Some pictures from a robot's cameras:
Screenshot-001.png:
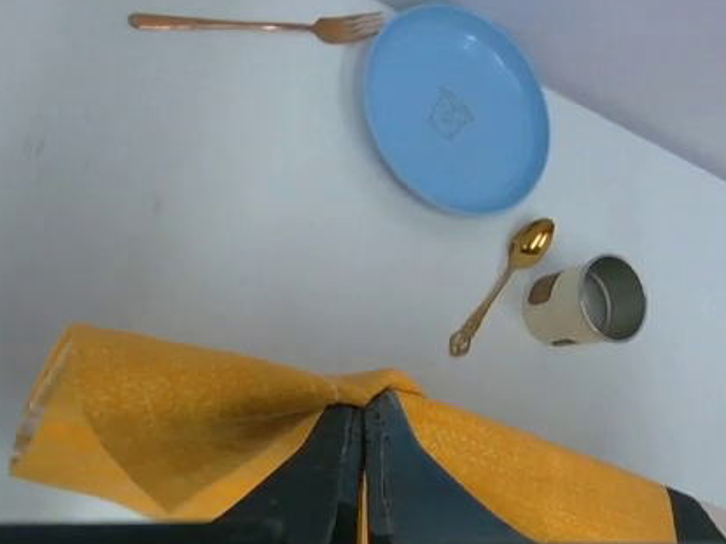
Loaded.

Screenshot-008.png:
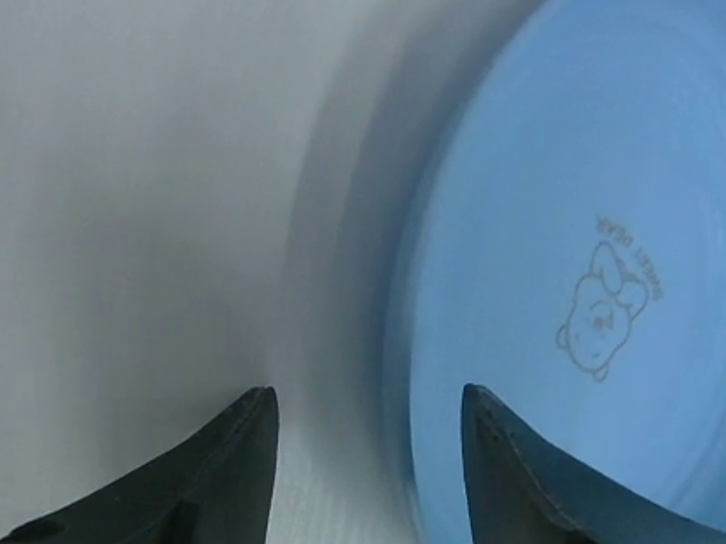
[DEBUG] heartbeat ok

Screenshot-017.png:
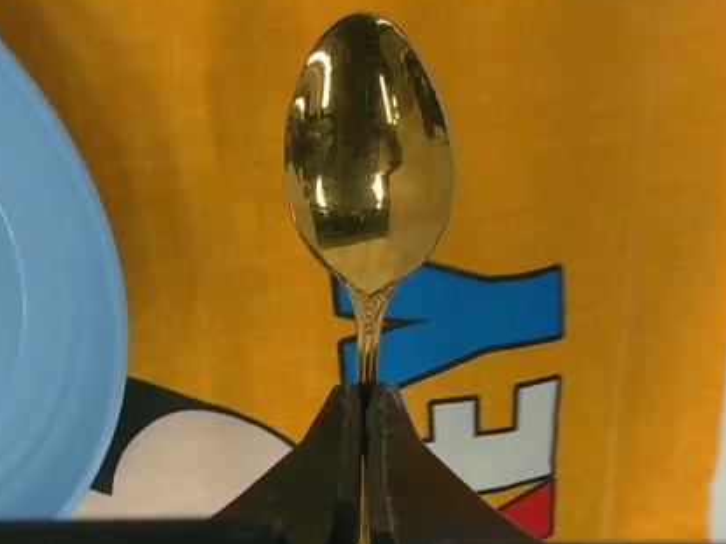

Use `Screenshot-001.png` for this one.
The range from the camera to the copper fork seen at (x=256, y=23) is 22.7 inches.
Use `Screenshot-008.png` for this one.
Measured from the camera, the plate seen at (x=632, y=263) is 8.3 inches away.
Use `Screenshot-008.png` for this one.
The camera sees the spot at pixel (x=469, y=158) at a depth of 6.3 inches.
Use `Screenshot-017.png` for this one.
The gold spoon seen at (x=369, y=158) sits 5.3 inches from the camera.
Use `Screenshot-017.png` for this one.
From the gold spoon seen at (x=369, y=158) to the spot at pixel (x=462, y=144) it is 2.9 inches.
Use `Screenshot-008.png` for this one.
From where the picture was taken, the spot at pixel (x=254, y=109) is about 5.5 inches away.
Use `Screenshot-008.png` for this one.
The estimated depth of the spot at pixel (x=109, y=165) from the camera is 4.9 inches.
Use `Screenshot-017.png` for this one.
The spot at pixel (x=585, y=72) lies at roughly 7.9 inches from the camera.
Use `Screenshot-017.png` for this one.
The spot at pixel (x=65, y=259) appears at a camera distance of 6.7 inches.
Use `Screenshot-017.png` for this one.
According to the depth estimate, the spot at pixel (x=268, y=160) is 7.5 inches from the camera.
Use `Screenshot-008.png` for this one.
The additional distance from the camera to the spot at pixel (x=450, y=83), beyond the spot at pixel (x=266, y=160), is 1.0 inches.
